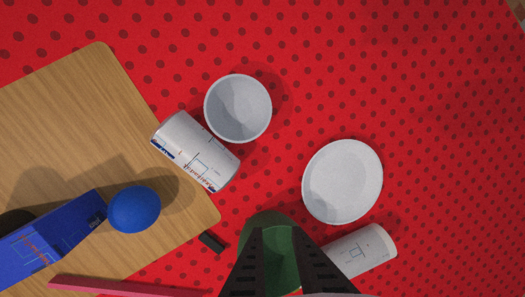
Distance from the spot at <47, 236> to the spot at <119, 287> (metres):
0.18
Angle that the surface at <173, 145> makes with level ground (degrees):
15
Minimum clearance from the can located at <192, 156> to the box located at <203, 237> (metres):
0.09
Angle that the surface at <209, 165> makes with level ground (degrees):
6
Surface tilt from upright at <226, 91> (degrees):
43
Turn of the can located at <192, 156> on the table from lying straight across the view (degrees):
44
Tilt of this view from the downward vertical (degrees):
14
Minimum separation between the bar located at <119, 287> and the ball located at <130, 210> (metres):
0.12
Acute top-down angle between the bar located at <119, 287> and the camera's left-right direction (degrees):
18
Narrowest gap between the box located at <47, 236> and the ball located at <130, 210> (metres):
0.02
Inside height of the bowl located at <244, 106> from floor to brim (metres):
0.04
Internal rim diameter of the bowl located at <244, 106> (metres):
0.09
